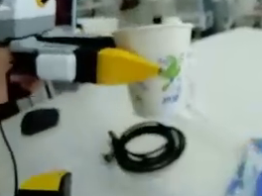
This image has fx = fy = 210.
[INFO] depth of the black mouse seen at 40,120: 43 cm
[INFO] depth of the point at 134,127: 36 cm
[INFO] depth of the point at 223,72: 52 cm
